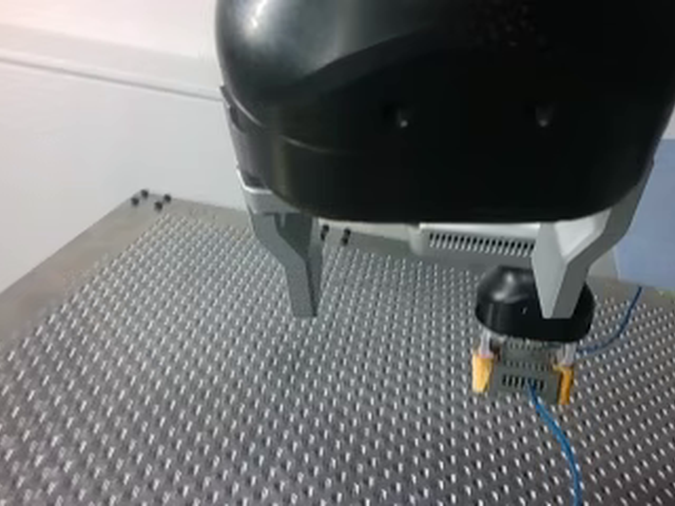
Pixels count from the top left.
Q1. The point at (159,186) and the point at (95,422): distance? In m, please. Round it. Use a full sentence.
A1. Between the point at (159,186) and the point at (95,422), the distance is 0.96 m.

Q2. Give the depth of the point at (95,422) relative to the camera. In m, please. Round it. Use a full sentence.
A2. The distance between the camera and the point at (95,422) comes out to 0.48 m.

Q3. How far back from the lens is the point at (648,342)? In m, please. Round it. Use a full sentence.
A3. Relative to the camera, the point at (648,342) sits at a depth of 0.69 m.

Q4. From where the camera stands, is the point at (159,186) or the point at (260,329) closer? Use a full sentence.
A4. For the point at (159,186) versus the point at (260,329), closer to the camera is the point at (260,329).

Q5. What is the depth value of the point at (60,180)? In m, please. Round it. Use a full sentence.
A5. From the look of it, the point at (60,180) is 1.42 m from the camera.

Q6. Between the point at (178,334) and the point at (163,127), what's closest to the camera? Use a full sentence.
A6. From the camera's viewpoint, the closer of the point at (178,334) and the point at (163,127) is the point at (178,334).

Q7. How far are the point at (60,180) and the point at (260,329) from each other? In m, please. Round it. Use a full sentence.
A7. The point at (260,329) lies at a distance from the point at (60,180) of about 0.98 m.

